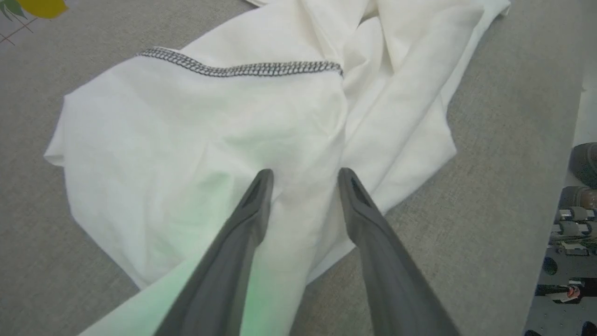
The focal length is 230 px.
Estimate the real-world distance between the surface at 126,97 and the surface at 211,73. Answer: about 53 mm
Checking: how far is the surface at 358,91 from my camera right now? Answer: about 151 mm
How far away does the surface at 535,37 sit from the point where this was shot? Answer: about 198 mm
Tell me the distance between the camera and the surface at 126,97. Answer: about 138 mm
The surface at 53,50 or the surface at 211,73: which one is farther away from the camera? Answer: the surface at 53,50
